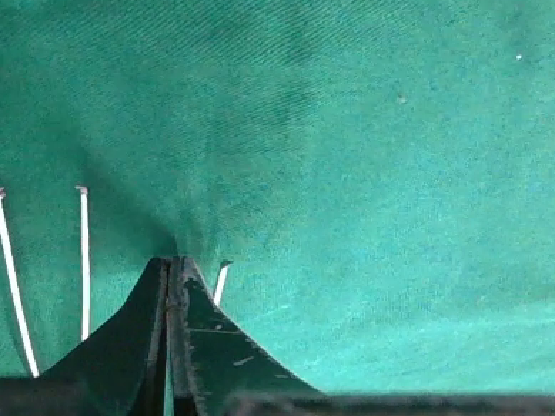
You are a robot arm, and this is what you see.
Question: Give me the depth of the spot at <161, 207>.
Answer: Around 13.6 cm.

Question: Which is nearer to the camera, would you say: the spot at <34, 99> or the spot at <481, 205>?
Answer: The spot at <34, 99>.

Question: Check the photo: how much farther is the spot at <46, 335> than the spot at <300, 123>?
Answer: Around 2.8 cm.

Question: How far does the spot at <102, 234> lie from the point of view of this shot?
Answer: Around 13.6 cm.

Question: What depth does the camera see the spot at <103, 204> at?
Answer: Around 13.0 cm.

